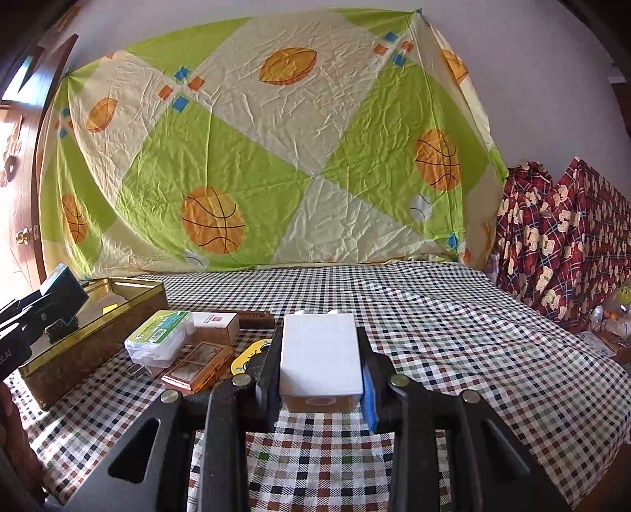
Looking at pixel (367, 273) and pixel (367, 402), the one further back is pixel (367, 273).
In the real scene, pixel (365, 74) and pixel (489, 157) are separated by 422 millimetres, point to point.
Going straight from pixel (444, 101) to pixel (155, 301) covers 778 millimetres.
The camera is separated from pixel (155, 301) by 302 millimetres.
Ranking pixel (444, 101) and pixel (417, 403) by depth, the farther comes out as pixel (444, 101).
Seen from the camera, of pixel (365, 74) and pixel (489, 157) the further one is pixel (489, 157).
